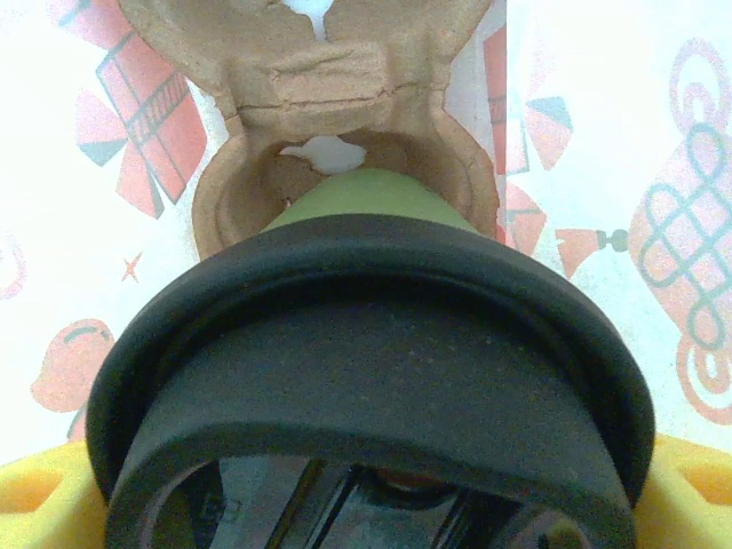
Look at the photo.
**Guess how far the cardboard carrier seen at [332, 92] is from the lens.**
14.6 centimetres

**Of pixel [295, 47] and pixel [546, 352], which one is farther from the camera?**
pixel [295, 47]

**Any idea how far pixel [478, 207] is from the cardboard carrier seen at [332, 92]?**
6.7 centimetres

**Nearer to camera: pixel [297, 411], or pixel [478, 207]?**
pixel [297, 411]

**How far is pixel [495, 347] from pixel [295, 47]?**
12.4 centimetres

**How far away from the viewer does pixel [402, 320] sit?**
6.3 centimetres

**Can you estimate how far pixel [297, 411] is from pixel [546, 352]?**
4.0 centimetres

